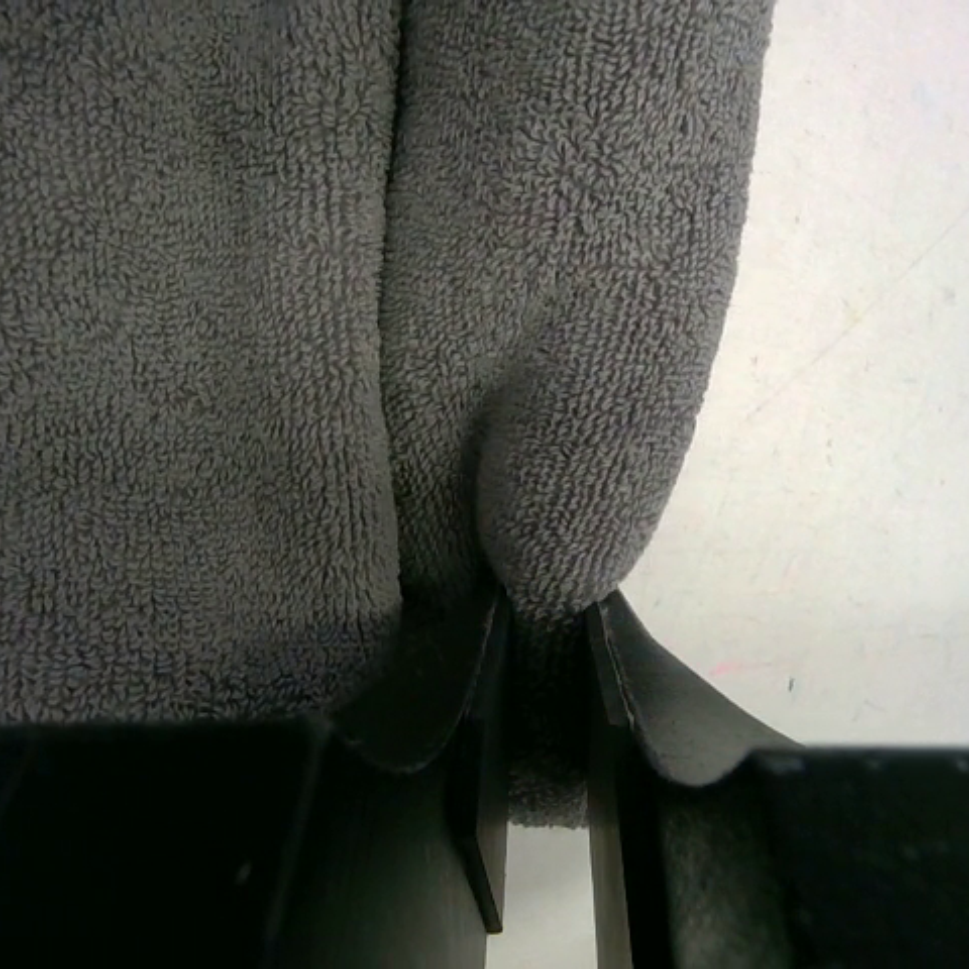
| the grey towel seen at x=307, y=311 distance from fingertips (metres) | 0.07 |
